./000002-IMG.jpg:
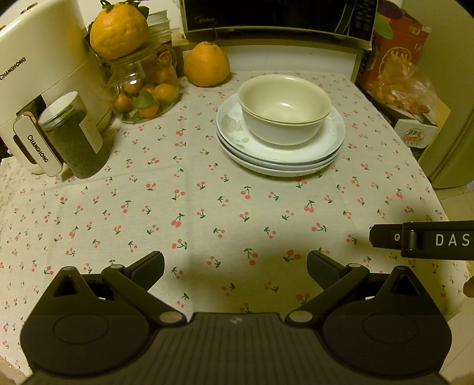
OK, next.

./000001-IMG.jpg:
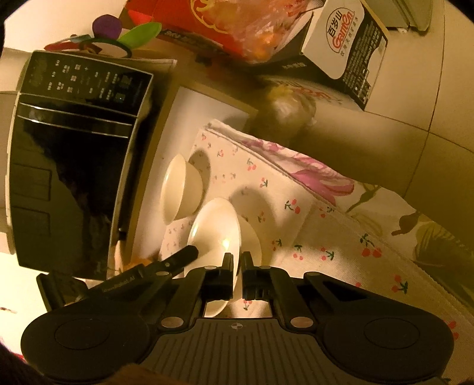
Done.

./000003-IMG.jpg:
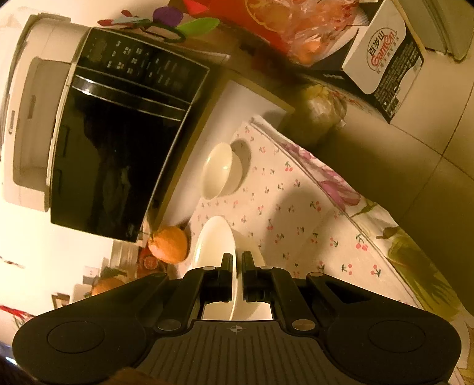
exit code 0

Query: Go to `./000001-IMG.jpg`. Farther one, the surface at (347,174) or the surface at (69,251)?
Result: Between the surface at (347,174) and the surface at (69,251), the greater distance from the camera belongs to the surface at (347,174).
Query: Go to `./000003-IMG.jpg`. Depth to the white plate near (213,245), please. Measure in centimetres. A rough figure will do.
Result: The white plate near (213,245) lies at roughly 18 cm from the camera.
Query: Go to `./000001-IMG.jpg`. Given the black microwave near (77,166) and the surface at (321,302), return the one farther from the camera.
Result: Of the pair the black microwave near (77,166) and the surface at (321,302), the one farther out is the black microwave near (77,166).
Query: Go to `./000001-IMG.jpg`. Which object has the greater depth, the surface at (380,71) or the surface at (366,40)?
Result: In terms of distance to the camera, between the surface at (380,71) and the surface at (366,40) the larger belongs to the surface at (380,71).
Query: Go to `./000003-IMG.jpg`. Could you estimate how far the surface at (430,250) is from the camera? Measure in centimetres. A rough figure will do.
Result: Seen from the camera, the surface at (430,250) lies at a depth of 33 cm.
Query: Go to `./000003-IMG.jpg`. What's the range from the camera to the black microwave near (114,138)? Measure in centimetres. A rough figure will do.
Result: In camera coordinates, the black microwave near (114,138) has a depth of 35 cm.
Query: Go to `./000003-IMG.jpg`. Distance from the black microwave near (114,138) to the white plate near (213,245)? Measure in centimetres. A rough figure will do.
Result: The vector from the white plate near (213,245) to the black microwave near (114,138) has a length of 30 cm.
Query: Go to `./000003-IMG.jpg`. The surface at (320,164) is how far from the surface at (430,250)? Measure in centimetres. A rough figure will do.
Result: Going straight from the surface at (430,250) to the surface at (320,164) covers 32 cm.
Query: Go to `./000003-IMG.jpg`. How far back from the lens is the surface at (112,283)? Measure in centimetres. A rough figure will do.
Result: From the look of it, the surface at (112,283) is 44 cm from the camera.
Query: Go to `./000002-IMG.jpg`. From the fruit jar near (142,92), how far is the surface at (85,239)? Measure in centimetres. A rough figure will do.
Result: The vector from the fruit jar near (142,92) to the surface at (85,239) has a length of 24 cm.
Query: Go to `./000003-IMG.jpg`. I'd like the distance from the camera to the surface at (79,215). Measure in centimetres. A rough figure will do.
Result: From where the picture was taken, the surface at (79,215) is about 41 cm away.
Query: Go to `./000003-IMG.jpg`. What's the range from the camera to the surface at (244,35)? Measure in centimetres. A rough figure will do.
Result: The photo places the surface at (244,35) at a depth of 48 cm.
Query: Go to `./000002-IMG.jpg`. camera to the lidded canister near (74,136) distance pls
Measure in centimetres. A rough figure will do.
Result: The lidded canister near (74,136) has a depth from the camera of 22 cm.
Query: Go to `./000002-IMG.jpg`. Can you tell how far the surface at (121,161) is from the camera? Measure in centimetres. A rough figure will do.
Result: The distance between the lens and the surface at (121,161) is 28 cm.
